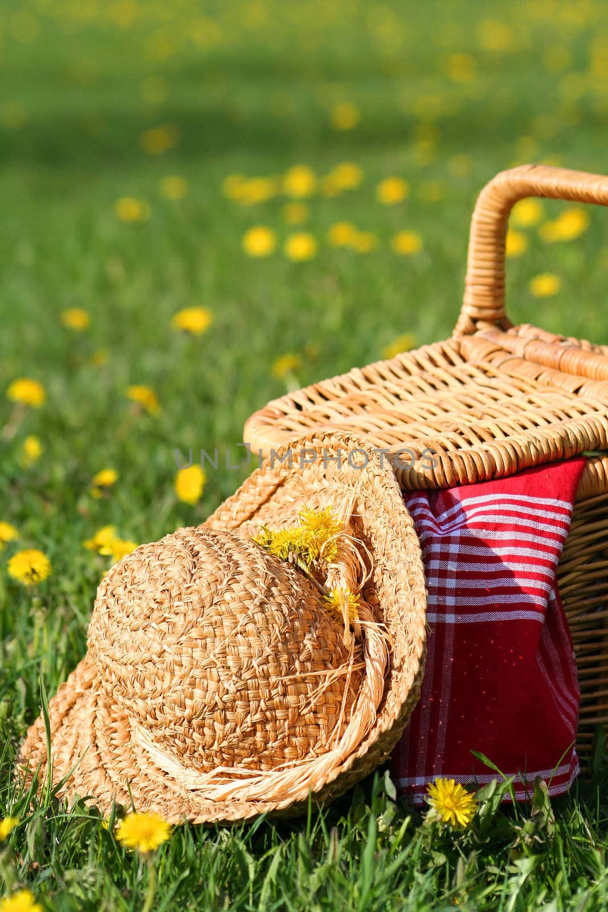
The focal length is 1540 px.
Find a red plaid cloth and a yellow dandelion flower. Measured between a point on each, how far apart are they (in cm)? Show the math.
Red plaid cloth: at (494, 636), depth ≈ 118.1 cm
Yellow dandelion flower: at (143, 832), depth ≈ 106.5 cm
Gap in the image plane ≈ 28.4 cm
Depth gap = 118.1 - 106.5 = 11.6 cm
Total distance = √(gap in the image plane² + depth gap²) = √(28.4² + 11.6²) = 30.7 cm
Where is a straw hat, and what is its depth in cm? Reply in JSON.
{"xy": [249, 650], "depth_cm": 111.7}
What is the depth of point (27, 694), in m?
1.354
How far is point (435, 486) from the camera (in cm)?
120.6
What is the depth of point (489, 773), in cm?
118.6
